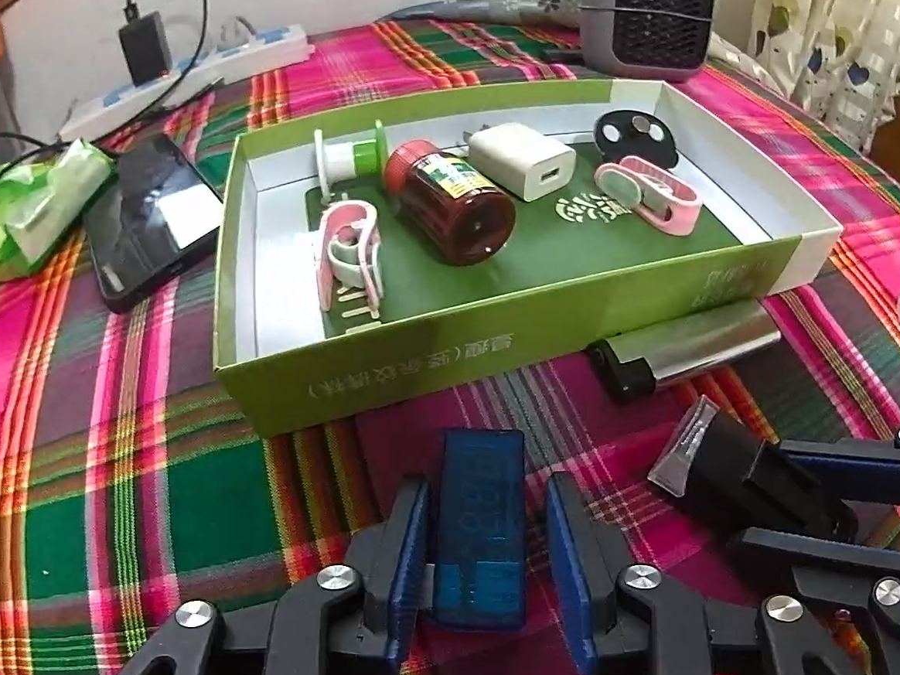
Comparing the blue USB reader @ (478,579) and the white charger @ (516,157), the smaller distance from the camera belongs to the blue USB reader.
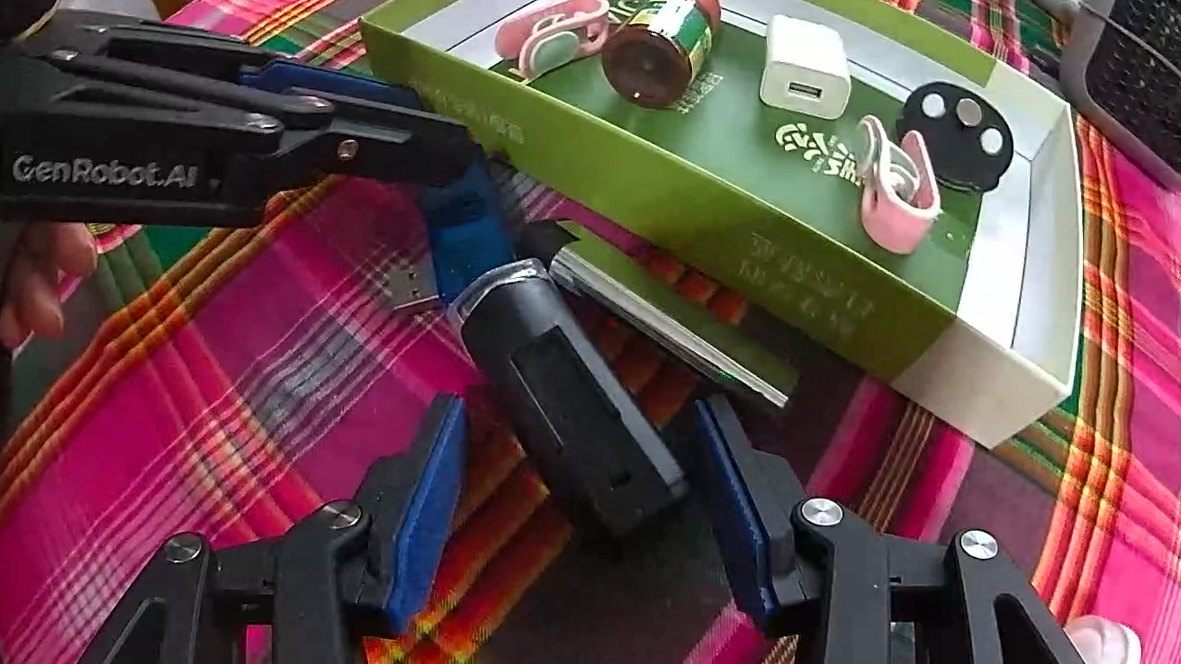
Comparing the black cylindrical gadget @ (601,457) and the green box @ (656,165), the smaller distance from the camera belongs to the black cylindrical gadget.
